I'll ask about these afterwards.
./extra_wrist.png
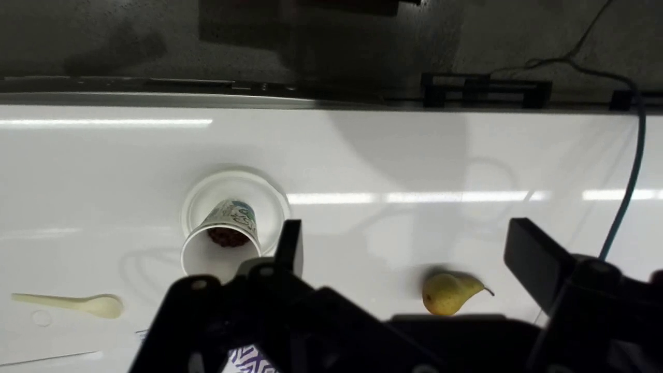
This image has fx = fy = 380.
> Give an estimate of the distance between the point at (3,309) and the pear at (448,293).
The distance is about 646 millimeters.
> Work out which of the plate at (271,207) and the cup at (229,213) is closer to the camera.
The cup is closest.
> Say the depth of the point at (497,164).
About 567 millimeters.
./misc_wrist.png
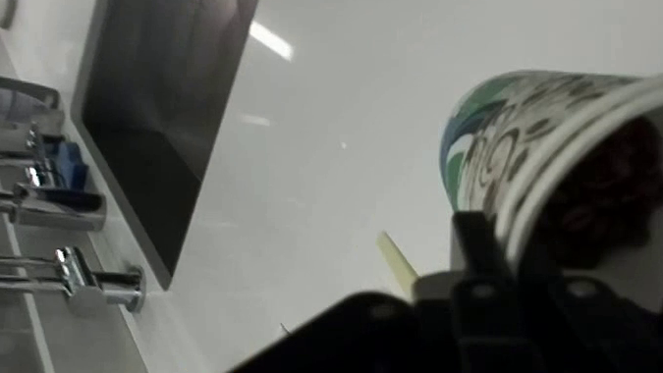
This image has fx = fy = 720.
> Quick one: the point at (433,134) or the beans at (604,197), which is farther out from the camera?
It's the point at (433,134).
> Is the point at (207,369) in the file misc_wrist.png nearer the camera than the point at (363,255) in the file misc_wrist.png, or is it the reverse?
Should be the point at (363,255) in the file misc_wrist.png.
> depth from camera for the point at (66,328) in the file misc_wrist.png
Approximately 840 millimeters.
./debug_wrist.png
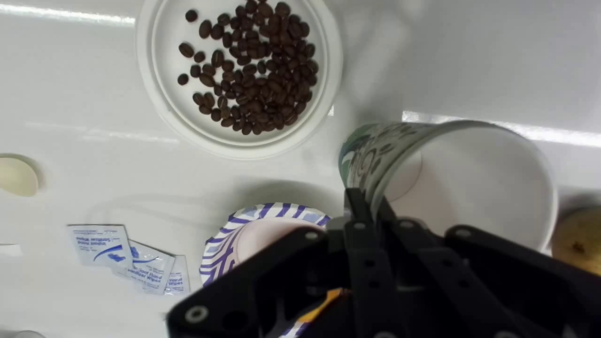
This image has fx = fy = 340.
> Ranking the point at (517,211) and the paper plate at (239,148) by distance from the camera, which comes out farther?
That would be the paper plate at (239,148).
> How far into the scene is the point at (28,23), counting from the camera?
The depth is 260 millimeters.
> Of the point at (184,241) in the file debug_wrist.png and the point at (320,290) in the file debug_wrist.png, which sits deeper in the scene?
The point at (184,241) in the file debug_wrist.png, by depth.
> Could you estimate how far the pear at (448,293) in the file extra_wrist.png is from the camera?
Roughly 572 millimeters from the viewpoint.
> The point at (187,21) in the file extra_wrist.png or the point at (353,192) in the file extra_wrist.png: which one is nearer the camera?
The point at (353,192) in the file extra_wrist.png is closer to the camera.
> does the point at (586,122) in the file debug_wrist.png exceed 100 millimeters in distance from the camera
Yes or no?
yes
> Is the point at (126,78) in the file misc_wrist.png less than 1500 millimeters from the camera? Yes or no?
yes
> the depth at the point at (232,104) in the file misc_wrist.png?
It's roughly 743 millimeters from the lens.
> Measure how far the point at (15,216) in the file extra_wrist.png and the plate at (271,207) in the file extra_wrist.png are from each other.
I'd say 337 millimeters.
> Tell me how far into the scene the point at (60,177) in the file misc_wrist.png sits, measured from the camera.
About 1100 millimeters.
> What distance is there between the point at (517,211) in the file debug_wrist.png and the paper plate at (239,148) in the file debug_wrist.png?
About 207 millimeters, straight-line.
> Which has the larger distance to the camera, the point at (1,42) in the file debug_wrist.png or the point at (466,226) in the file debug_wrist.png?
I think the point at (1,42) in the file debug_wrist.png.
